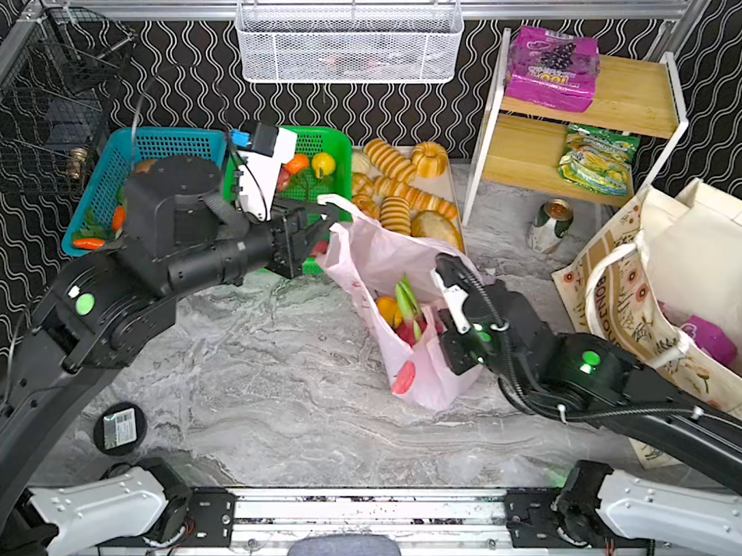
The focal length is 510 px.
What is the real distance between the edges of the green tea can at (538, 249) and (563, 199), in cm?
11.5
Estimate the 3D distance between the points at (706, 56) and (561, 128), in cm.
26.6
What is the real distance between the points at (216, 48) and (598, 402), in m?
0.909
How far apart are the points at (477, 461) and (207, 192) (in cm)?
68.1
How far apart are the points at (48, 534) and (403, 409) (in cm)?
55.6
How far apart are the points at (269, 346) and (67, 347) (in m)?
0.586
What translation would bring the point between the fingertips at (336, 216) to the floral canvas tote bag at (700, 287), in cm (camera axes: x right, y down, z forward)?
59.2, 11.5, 26.3
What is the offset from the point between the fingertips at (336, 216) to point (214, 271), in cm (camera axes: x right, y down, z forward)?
-10.9, 4.9, -11.3
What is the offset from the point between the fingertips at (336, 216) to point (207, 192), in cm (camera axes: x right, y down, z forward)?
-9.9, -1.8, -17.6
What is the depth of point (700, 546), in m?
0.548
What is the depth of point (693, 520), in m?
0.547
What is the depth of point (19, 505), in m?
0.488
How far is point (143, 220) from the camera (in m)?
0.382
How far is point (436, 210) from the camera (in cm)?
110.9
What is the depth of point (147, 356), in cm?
92.6
